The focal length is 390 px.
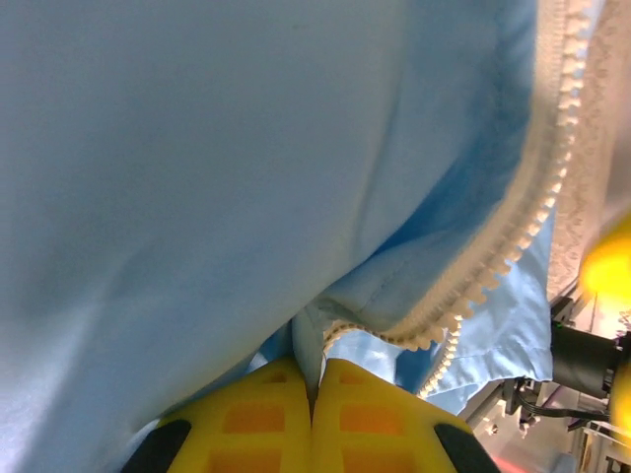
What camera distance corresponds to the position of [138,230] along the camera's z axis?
95mm

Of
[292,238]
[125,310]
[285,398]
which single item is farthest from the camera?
[292,238]

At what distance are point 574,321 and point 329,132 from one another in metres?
0.546

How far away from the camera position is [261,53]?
0.359 feet

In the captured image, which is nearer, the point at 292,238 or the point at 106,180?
the point at 106,180

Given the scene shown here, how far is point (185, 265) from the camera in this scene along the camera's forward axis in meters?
0.099

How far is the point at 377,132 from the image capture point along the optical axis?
0.429 ft

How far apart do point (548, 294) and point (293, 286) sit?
1.466ft

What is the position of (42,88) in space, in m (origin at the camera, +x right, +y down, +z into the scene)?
(-0.057, -0.032, 0.082)

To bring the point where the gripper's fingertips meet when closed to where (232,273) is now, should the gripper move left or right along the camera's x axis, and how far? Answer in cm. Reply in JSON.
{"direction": "left", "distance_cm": 2.1}

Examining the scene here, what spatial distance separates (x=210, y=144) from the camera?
0.105m

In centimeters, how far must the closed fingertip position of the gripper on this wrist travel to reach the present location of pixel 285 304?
2.1

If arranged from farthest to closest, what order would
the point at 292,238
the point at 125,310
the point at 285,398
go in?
1. the point at 292,238
2. the point at 125,310
3. the point at 285,398

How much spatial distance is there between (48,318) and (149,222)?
0.100 feet

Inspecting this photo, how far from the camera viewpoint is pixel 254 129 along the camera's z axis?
11.2 centimetres

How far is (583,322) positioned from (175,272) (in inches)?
24.76

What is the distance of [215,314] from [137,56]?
0.065m

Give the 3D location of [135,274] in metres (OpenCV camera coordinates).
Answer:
(-0.042, 0.008, 0.094)

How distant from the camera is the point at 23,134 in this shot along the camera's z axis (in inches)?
3.18

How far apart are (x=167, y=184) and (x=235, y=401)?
56 millimetres

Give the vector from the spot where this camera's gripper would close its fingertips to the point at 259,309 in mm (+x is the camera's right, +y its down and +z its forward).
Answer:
(-13, -16, 6)

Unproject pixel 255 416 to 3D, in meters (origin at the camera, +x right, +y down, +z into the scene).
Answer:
(-0.009, 0.031, 0.068)

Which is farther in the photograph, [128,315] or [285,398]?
[128,315]

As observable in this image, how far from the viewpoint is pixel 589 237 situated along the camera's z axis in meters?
0.537

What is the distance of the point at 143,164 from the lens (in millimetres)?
95

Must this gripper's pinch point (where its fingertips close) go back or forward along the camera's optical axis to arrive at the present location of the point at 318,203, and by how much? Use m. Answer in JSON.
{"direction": "forward", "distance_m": 0.026}

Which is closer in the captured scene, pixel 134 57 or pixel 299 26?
pixel 134 57
